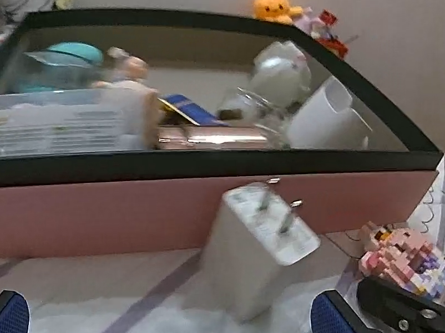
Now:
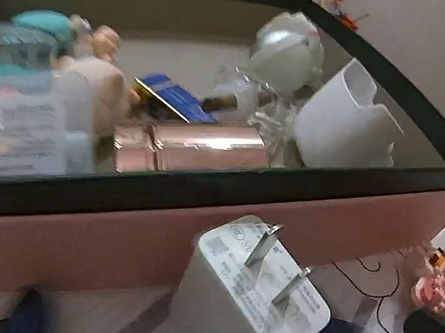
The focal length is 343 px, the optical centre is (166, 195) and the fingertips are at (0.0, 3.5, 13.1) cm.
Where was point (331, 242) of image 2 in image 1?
[319, 215]
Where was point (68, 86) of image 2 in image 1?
[122, 99]
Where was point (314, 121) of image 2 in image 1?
[302, 126]
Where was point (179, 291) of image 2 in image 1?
[207, 246]
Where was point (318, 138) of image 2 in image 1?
[306, 138]
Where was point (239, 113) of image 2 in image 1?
[245, 122]
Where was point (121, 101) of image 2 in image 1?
[154, 113]
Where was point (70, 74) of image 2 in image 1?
[120, 89]
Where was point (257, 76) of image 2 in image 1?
[257, 94]
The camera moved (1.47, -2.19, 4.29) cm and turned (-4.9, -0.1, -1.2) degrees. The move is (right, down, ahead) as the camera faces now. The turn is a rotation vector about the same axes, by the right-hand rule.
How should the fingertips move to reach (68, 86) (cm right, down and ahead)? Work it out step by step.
Same point in image 1: (122, 99)
Lens distortion: significant, but it mostly cancels in the depth
Without the rotation = (122, 99) rotated by (4.9, 0.1, 1.2) degrees = (124, 66)
Parallax in x = 124 − 68 = 56 px
Pixels from centre = 124 − 166 = -42 px
Depth = (focal length × move right − pixels from centre × move ahead) ÷ parallax = (343 × 1.47 − (-42) × 4.29) ÷ 56 = (504.21 − (-180.18)) ÷ 56 = 684.39 ÷ 56 = 12.2 cm
Right of the camera ≈ -3.7 cm
Down from the camera ≈ -4.1 cm
Offset = (right, down, depth) − fingertips = (-3.7, -4.1, 12.2) − (0.0, 3.5, 13.1) = (-3.7, -7.6, -0.9) cm
Would the fingertips close on that exact spot? no
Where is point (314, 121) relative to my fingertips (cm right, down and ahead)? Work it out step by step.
Same point in image 1: (302, 126)
Lens distortion: significant, but it mostly cancels in the depth
Without the rotation = (302, 126) rotated by (4.9, 0.1, 1.2) degrees = (307, 98)
Parallax in y = 98 − 121 = -23 px
Pixels from centre = 98 − 195 = -97 px
Depth = (focal length × move down − pixels from centre × move ahead) ÷ parallax = (343 × (-2.19) − (-97) × 4.29) ÷ (-23) = (-751.17 − (-416.13)) ÷ (-23) = -335.04 ÷ (-23) = 14.6 cm
Right of the camera ≈ 6.9 cm
Down from the camera ≈ -3.5 cm
Offset = (right, down, depth) − fingertips = (6.9, -3.5, 14.6) − (0.0, 3.5, 13.1) = (6.9, -7.0, 1.5) cm
Would the fingertips close on that exact spot? no
